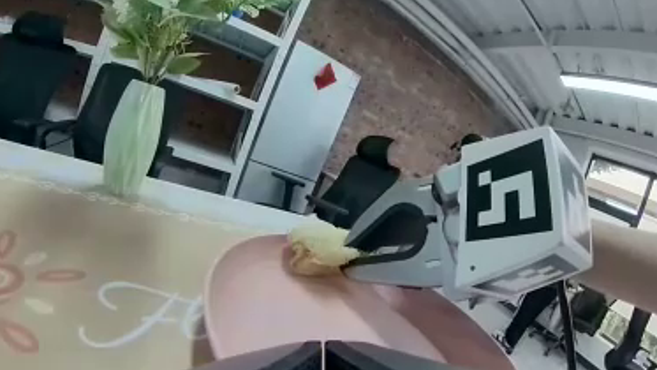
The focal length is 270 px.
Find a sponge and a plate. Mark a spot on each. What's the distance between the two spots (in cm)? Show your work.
Sponge: at (316, 245), depth ≈ 24.7 cm
Plate: at (266, 302), depth ≈ 19.4 cm
Offset across the image ≈ 5.2 cm
Depth offset = 24.7 - 19.4 = 5.3 cm
Total distance = √(offset across the image² + depth offset²) = √(5.2² + 5.3²) = 7.4 cm
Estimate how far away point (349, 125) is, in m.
2.541
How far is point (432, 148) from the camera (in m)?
3.047
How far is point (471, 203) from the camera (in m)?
0.148
